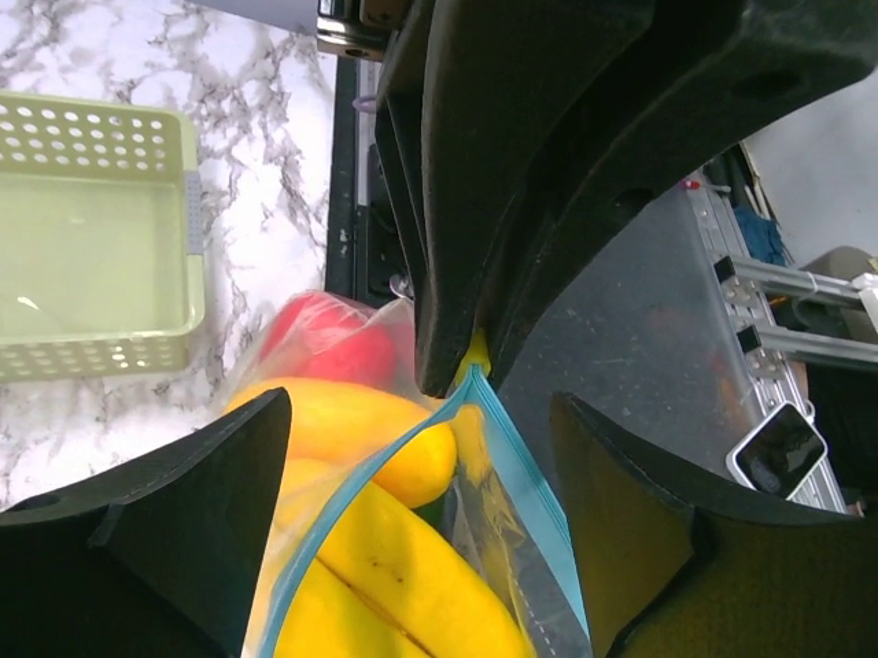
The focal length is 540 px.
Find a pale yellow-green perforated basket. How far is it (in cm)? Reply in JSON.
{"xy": [96, 247], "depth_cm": 45.0}
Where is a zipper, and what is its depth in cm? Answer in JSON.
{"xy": [534, 485], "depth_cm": 15.3}
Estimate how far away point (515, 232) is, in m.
0.110
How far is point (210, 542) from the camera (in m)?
0.097
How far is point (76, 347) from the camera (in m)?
0.355
